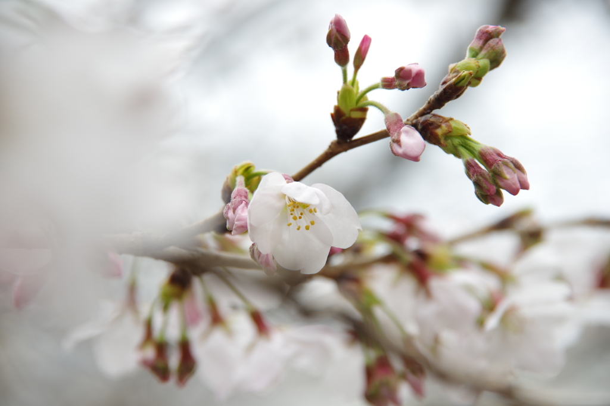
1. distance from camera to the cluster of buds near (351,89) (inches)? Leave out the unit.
5.2
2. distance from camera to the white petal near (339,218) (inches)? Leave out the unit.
5.1
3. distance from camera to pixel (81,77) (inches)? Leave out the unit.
4.6
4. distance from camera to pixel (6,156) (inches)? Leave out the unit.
4.0
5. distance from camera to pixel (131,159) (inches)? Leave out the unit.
4.6
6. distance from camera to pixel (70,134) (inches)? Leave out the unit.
4.2
